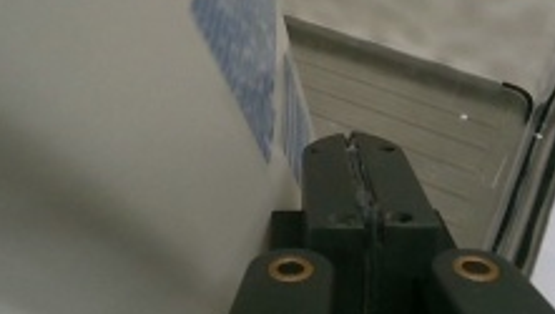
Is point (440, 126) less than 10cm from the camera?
no
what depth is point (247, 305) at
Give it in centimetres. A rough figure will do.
7cm
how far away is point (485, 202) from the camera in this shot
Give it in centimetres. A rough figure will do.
17cm
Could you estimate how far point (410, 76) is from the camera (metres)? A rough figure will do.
0.20m
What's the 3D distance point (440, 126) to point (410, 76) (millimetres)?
24mm
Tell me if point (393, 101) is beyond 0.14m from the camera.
yes
